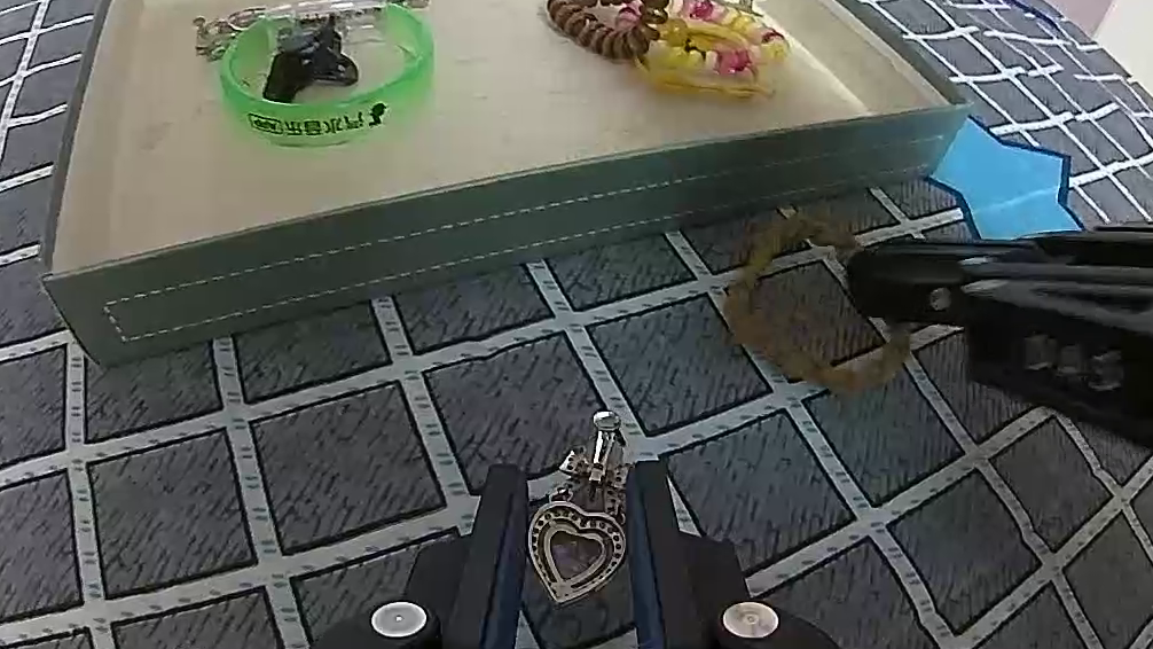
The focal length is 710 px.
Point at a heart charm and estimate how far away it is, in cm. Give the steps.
Position in the image: (567, 530)
Endpoints: (553, 497), (599, 588)
Size in the image = √((599 − 553)² + (588 − 497)²) = 102 px
Real size ≈ 1.9 cm
Depth = focal length × real size ÷ size in the image = 710 × 1.9 ÷ 102 = 13.2 cm
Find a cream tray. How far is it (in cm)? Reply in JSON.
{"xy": [421, 209], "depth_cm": 15.6}
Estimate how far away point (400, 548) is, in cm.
13.7
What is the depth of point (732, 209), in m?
0.209
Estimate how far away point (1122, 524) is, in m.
0.158
